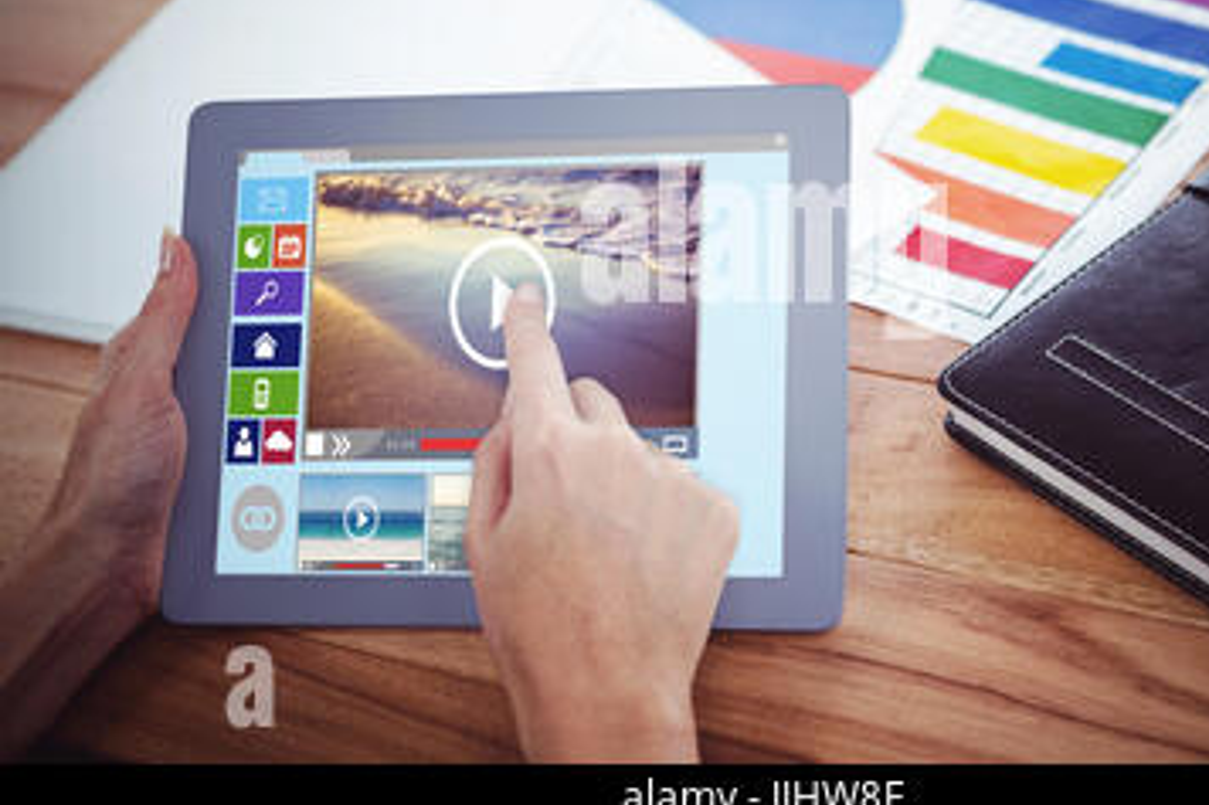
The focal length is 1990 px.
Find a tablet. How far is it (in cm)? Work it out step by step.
Location: (422, 365)
Edges: (178, 392), (843, 263)
Size in the image = √((843 - 178)² + (392 - 263)²) = 677 px
Physical size ≈ 23.5 cm
Depth = focal length × physical size / size in the image = 1990 × 23.5 / 677 = 69.1 cm
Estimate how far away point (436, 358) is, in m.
0.685
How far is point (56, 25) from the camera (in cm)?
95.8
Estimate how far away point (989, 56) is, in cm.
86.1
